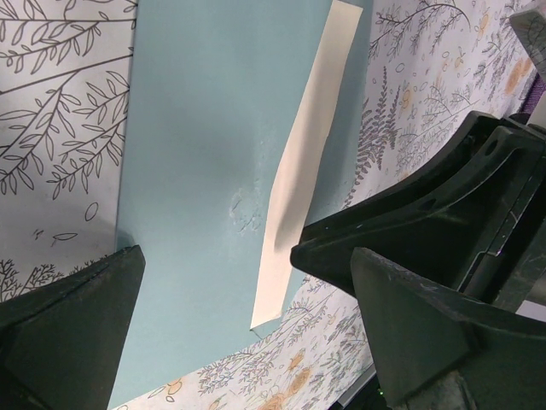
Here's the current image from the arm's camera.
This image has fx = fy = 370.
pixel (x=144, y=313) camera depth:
16.5 centimetres
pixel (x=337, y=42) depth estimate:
19.0 centimetres
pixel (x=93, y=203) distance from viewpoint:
12.7 centimetres
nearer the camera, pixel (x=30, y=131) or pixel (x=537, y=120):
pixel (x=30, y=131)
